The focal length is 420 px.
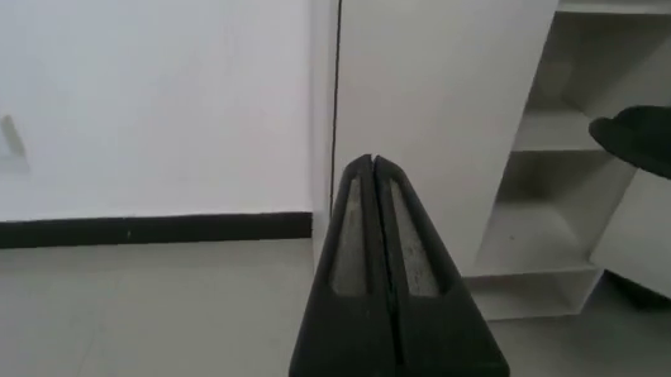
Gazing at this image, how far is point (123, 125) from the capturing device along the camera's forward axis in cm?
62.1

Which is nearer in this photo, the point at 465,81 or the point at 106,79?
the point at 465,81

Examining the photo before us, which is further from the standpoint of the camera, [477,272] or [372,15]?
[477,272]

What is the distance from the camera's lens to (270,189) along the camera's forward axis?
2.319ft

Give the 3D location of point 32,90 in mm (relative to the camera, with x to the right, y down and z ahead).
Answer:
(-433, -140, 580)

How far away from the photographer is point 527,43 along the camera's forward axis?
0.404m

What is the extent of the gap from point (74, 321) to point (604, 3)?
0.828 meters

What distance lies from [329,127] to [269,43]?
23.6 cm

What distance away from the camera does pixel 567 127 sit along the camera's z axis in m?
0.585

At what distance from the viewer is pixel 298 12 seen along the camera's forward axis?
570 mm

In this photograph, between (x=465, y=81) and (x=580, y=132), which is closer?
(x=465, y=81)

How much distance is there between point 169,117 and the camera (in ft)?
2.045

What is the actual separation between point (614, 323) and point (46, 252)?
970 millimetres

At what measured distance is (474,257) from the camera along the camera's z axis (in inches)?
22.43

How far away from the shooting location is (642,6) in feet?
1.526

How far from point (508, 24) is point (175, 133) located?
48.9 cm

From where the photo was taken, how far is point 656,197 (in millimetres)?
506

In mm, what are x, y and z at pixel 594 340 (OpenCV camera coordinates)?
(414, 245, 646)

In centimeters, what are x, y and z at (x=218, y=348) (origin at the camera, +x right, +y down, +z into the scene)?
(-16.9, 23.0, 58.8)

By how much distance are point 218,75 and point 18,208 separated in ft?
1.326

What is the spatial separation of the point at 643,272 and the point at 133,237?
792mm
